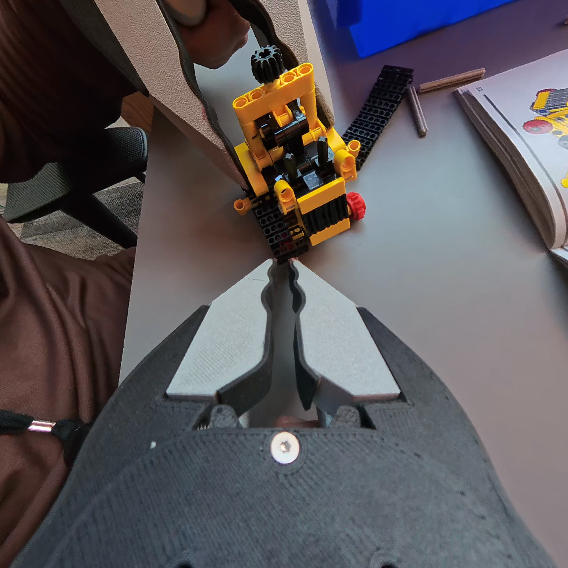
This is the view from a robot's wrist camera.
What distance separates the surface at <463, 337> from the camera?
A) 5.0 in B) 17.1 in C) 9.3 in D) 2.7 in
A)
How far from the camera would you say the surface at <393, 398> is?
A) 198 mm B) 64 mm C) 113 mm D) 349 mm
B)
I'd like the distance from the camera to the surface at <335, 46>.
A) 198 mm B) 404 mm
A)
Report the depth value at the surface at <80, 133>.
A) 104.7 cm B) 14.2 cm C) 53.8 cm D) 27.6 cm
D)
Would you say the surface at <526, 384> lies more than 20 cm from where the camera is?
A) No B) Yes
A)
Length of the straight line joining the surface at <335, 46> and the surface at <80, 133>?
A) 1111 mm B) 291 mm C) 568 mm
B)
